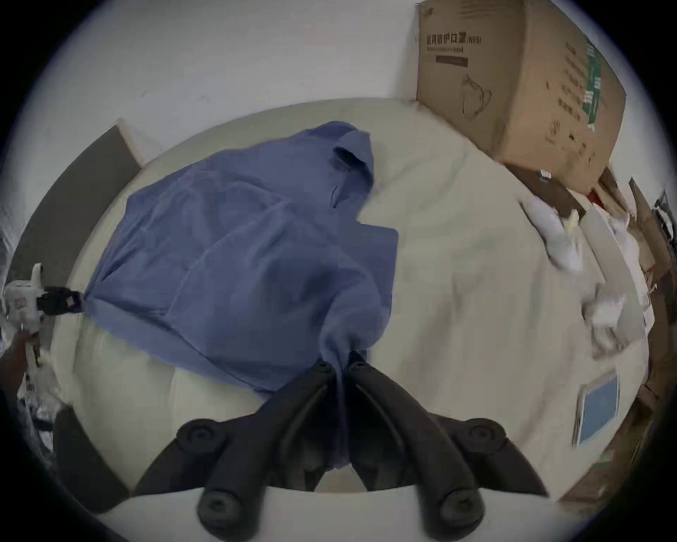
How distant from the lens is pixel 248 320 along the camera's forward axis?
0.145 m

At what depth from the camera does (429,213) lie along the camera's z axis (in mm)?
207

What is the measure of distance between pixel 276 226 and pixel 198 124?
103.8cm

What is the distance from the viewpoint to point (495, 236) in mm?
184

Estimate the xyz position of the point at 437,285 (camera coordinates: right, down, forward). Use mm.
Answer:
(86, 12, 160)

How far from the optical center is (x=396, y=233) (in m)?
0.192

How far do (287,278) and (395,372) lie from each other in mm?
111

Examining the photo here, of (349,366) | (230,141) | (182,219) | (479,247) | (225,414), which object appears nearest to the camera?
(349,366)

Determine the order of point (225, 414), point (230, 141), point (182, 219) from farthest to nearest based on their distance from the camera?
point (230, 141) → point (182, 219) → point (225, 414)

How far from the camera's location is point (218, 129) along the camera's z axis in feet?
1.931

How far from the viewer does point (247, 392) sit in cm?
12.2

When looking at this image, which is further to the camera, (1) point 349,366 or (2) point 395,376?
(2) point 395,376

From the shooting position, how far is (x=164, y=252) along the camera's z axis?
19.9 centimetres

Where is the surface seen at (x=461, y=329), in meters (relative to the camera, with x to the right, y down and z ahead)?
(0.099, 0.047, 0.138)

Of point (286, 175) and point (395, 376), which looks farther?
point (286, 175)

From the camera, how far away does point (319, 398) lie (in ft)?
0.228

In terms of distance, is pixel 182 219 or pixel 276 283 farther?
pixel 182 219

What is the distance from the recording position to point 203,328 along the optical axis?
0.143 meters

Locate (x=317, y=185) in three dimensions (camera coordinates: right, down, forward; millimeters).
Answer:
(-25, -104, 226)

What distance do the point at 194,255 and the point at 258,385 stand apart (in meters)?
0.159

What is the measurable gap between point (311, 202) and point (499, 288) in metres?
0.216

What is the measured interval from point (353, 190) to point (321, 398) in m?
0.217

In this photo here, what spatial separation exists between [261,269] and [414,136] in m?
0.396
